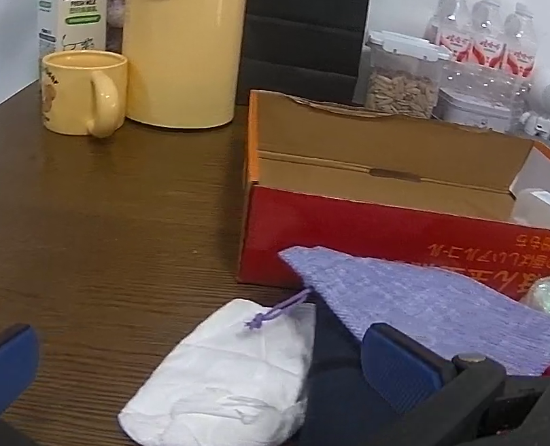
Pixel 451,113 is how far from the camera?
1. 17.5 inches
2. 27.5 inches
2
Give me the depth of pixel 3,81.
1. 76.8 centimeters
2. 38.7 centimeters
1
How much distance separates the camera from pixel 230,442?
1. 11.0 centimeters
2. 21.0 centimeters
2
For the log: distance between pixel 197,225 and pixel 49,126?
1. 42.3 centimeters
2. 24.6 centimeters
2
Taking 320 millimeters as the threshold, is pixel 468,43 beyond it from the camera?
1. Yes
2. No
1
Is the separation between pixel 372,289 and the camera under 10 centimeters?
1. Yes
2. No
2
